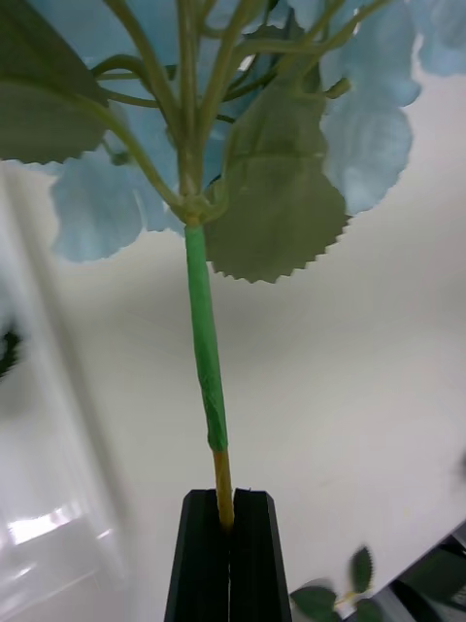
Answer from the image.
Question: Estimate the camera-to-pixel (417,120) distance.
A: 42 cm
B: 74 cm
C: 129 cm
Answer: A

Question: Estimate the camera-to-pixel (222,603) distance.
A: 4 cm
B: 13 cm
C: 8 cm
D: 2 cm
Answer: C

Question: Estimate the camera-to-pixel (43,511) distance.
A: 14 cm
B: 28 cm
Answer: B

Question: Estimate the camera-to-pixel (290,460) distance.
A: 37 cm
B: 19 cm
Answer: A

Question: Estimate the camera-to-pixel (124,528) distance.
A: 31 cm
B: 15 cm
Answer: A

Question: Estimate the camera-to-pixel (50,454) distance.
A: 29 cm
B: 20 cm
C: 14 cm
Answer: A

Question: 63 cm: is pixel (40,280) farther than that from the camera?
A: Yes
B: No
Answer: B

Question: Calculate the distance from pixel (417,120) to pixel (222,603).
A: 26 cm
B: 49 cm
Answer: B

